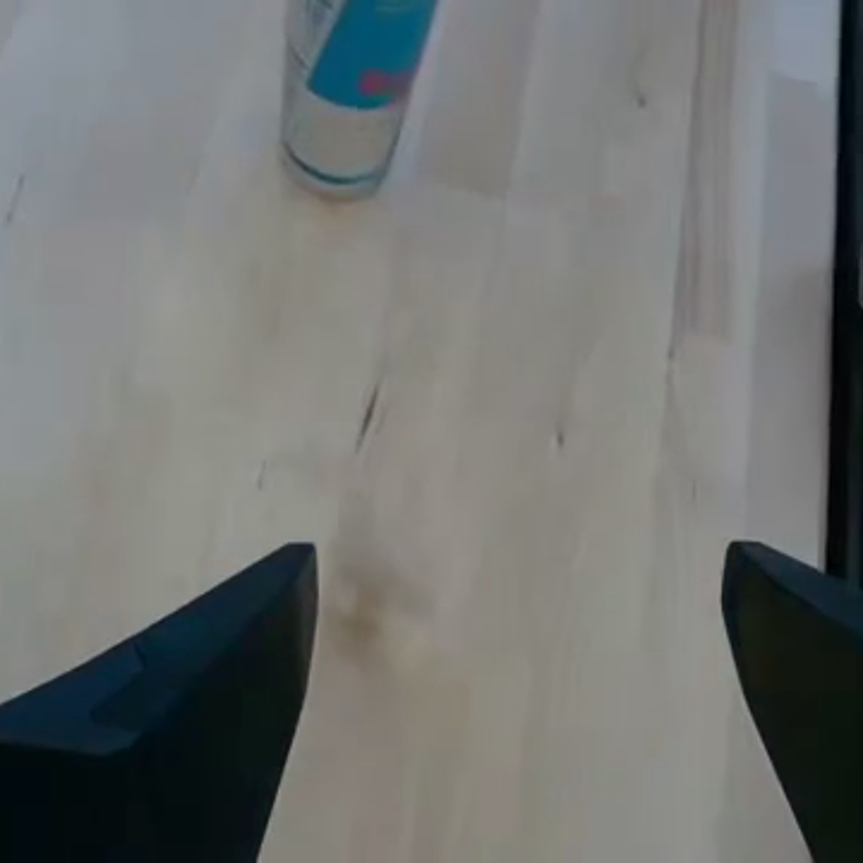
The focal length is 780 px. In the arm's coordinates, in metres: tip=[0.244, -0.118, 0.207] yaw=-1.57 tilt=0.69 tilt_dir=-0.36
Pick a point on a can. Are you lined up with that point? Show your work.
Can: pixel (355, 39)
Where the gripper would land if it went straight down: (319, 634)
Gap right in the image ≈ -0.008 m, after correcting for the viewing angle (in raw pixels, the point is right of the landing spot)
Gap up in the image ≈ 0.200 m
Image right, in the arm's axes = (cos(yaw), sin(yaw)) = (cos(-1.57), sin(-1.57)) = (0.001, -1.000)
Image up, in the arm's axes = (-sin(yaw), cos(yaw)) = (1.000, 0.001)
Move = gap right · image right + gap up · image up = -0.008 · (0.001, -1.000) + 0.200 · (1.000, 0.001) = (0.200, 0.008) m
Target = tip + move = (0.244, -0.118) + (0.200, 0.008) = (0.444, -0.110) m
Length of the move = √(0.200² + 0.008²) = 0.200 m
Lined up (within 0.02 m)? 0.200 ≥ 0.02, so no
